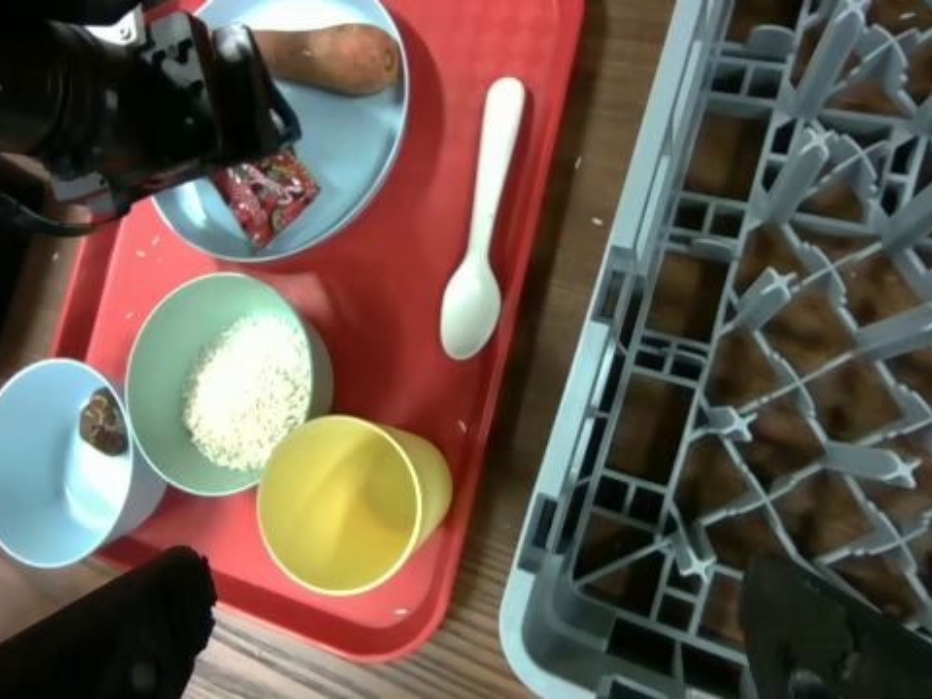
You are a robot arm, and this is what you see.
Operator: Seen from the wrist camera, if the red wrapper were carried over to a box held by the gripper, which way would the red wrapper move, left or right?
Robot: Right.
Operator: The red wrapper gets reached by a sideways scan starting at the image centre if the scan goes which way, right or left?
Robot: Left.
